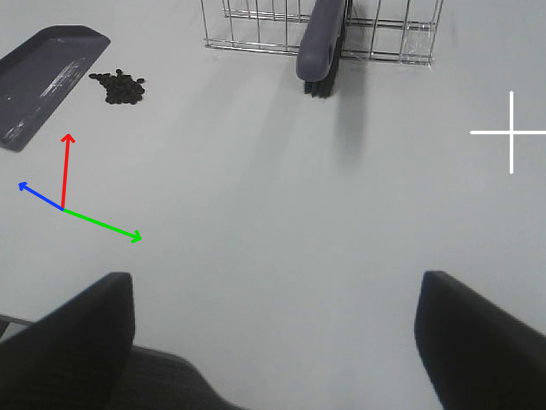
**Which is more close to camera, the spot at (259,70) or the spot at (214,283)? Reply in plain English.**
Should be the spot at (214,283).

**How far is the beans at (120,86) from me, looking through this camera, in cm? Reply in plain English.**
It's 53.7 cm away.

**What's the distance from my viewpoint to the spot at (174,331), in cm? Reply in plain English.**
Roughly 35.6 cm from the viewpoint.

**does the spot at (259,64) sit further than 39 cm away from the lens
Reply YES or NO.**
YES

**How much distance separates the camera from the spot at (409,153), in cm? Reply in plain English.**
45.8 cm or so.

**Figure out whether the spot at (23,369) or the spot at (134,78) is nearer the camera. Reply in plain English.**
Going with the spot at (23,369).

